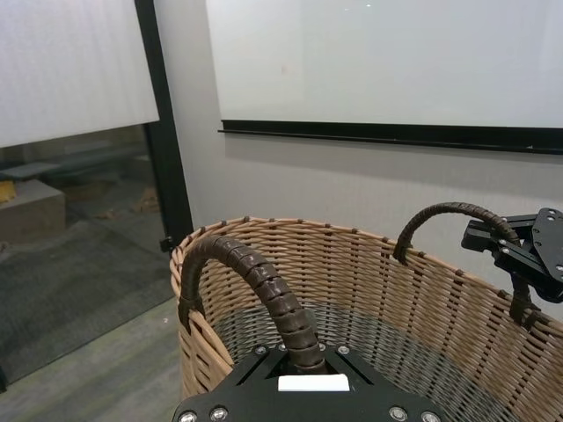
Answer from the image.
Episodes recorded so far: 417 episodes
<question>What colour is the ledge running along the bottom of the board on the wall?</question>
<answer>The ledge along the bottom of the board is black.</answer>
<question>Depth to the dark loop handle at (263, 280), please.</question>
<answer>The depth is 13.1 cm.</answer>
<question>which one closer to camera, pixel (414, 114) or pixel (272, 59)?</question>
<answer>Going with pixel (414, 114).</answer>
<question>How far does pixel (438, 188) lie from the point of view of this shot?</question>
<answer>The camera is 78.2 cm from pixel (438, 188).</answer>
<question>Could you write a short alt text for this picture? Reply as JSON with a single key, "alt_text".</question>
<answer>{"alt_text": "A woven wicker basket with two curved handles, held by black grippers, in front of a wall-mounted whiteboard."}</answer>
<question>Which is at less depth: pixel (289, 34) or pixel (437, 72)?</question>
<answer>Pixel (437, 72) is in front.</answer>
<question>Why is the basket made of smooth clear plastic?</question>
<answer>It isn't; it's woven wicker.</answer>
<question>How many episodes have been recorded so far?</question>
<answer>417 episodes</answer>
